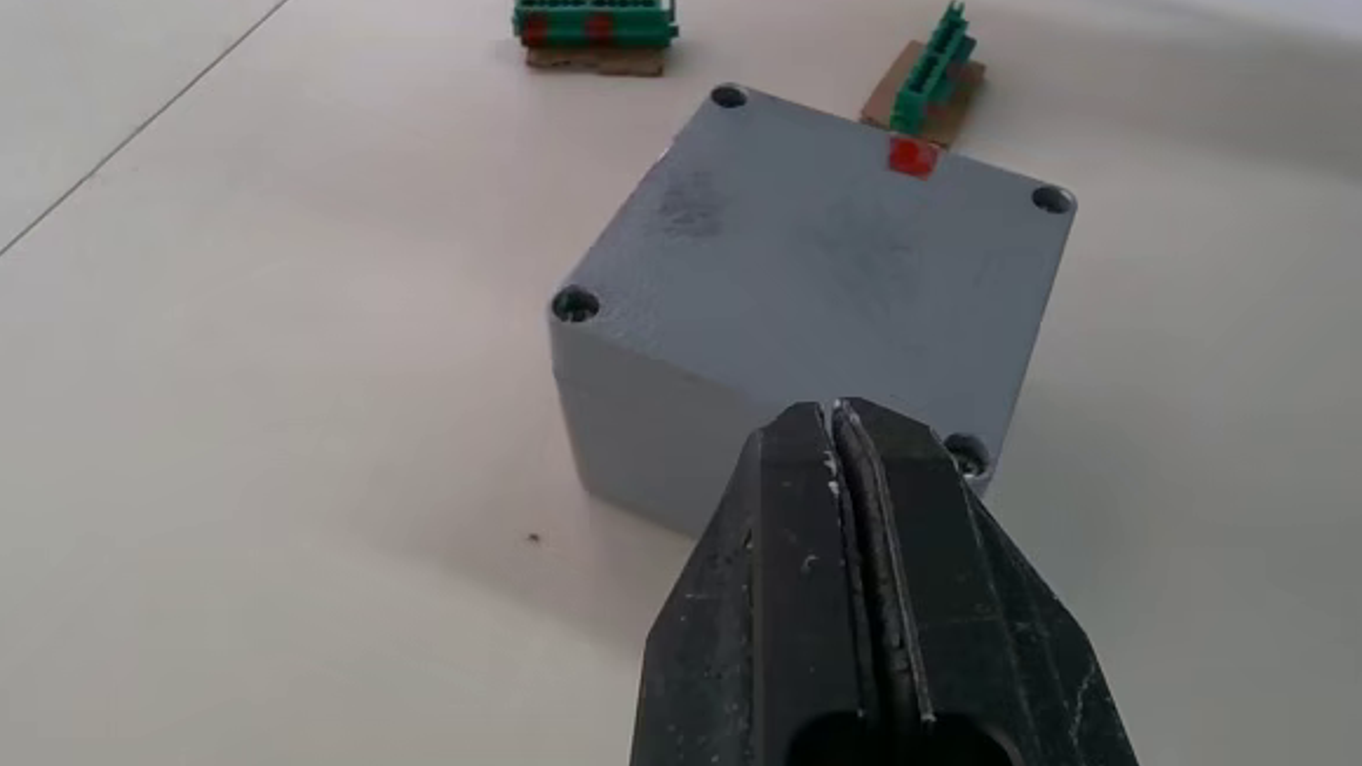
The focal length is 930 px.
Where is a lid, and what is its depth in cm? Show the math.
Position in the image: (811, 252)
Edge pixels: (625, 203), (1034, 336)
Size in the image = sqrt((1034 - 625)**2 + (336 - 203)**2) = 430 px
True size ~ 6.7 cm
Depth = focal length * true size / size in the image = 930 * 6.7 / 430 = 14.5 cm
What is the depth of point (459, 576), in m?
0.16
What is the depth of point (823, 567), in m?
0.07
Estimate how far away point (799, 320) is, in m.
0.14
